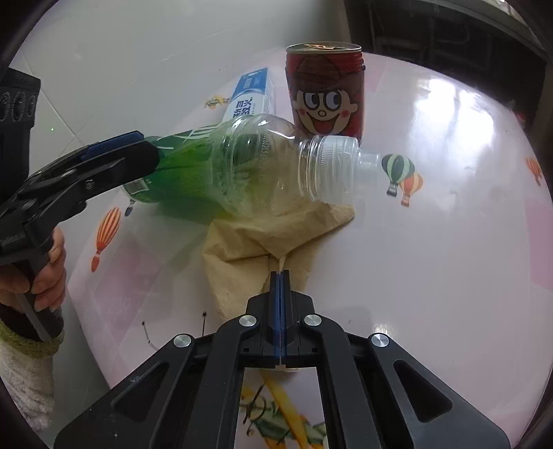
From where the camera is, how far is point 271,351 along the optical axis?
0.07 meters

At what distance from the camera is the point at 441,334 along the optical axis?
7.9 centimetres

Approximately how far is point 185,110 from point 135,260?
0.981 ft

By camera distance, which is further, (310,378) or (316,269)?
(316,269)

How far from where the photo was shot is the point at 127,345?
116 millimetres

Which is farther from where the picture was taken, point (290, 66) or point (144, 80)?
point (144, 80)

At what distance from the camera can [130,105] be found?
252 mm

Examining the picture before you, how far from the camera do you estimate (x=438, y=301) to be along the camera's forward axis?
8.9cm

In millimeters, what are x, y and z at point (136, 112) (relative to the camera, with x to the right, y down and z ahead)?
(-266, -210, 269)

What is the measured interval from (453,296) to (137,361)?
221 mm

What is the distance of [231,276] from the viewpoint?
0.12 m

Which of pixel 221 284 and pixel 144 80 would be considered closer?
pixel 221 284

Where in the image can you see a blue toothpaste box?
(254, 93)

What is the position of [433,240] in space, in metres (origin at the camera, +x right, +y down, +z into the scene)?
(0.095, 0.008, 0.107)

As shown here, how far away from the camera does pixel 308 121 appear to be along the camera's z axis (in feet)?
0.51

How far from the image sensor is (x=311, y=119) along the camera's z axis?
15.3 cm

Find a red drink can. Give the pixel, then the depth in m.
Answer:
[325,93], 0.132 m

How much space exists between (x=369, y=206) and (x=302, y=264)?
59mm

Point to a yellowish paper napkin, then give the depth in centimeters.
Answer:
[242, 248], 12.8 centimeters

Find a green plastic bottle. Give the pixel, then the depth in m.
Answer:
(249, 165), 0.110 m

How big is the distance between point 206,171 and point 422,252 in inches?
5.52
